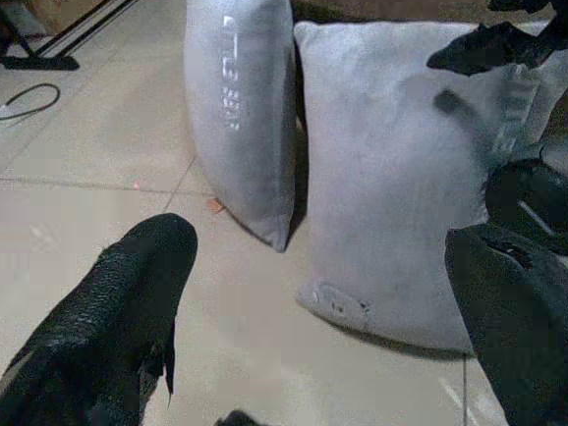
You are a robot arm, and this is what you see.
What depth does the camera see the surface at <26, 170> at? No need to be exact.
The surface at <26, 170> is at a depth of 1045 mm.
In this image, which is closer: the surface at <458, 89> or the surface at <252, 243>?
Weighing the surface at <458, 89> against the surface at <252, 243> for camera distance, the nearer is the surface at <458, 89>.
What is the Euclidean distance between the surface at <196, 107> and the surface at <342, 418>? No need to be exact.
The Euclidean distance from the surface at <196, 107> to the surface at <342, 418> measures 493 mm.
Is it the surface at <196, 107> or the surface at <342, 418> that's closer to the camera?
Between the surface at <196, 107> and the surface at <342, 418>, the one more in the foreground is the surface at <342, 418>.
